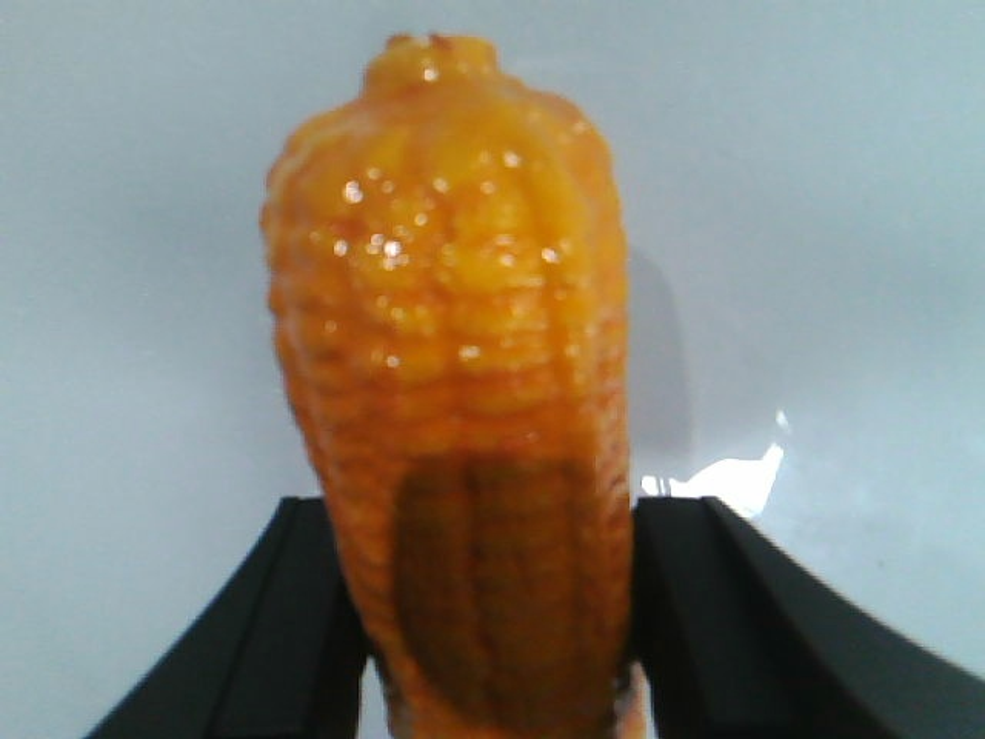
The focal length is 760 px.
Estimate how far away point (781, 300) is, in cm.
13.1
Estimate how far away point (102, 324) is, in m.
0.152
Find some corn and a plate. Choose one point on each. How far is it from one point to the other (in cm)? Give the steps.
Corn: pixel (447, 254), depth ≈ 7.3 cm
Plate: pixel (798, 147), depth ≈ 12.3 cm
Gap in the image plane ≈ 5.9 cm
Depth gap = 12.3 - 7.3 = 5.0 cm
Distance = √(gap in the image plane² + depth gap²) = √(5.9² + 5.0²) = 7.7 cm
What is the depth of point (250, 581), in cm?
9.0
